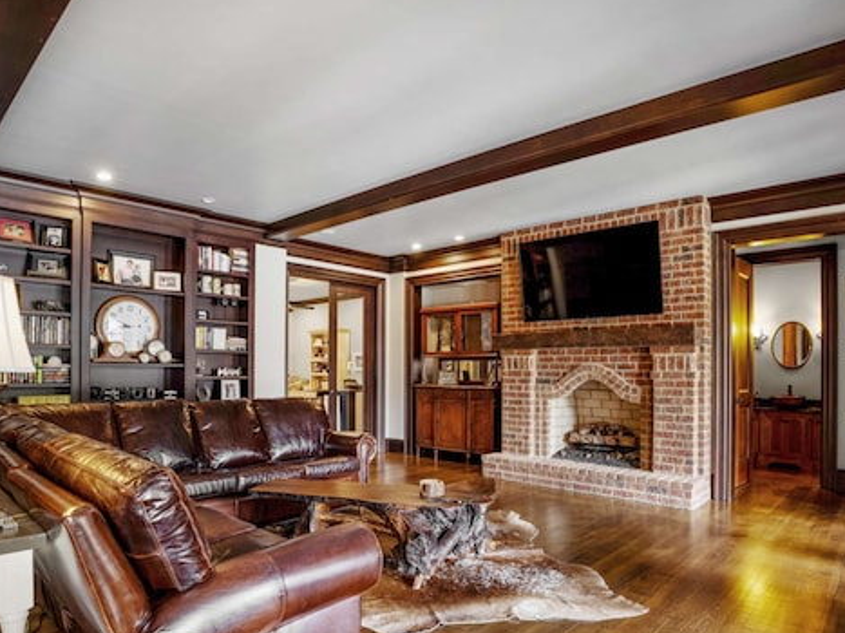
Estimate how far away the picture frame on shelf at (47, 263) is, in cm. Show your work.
Opposite edges: (25, 263), (69, 266)
Actual size ≈ 38.3 cm
Apparent size = √((69 - 25)² + (266 - 263)²) = 44 px
Focal length ≈ 560 px
Distance = focal length × actual size / apparent size = 560 × 38.3 / 44 = 487.5 cm
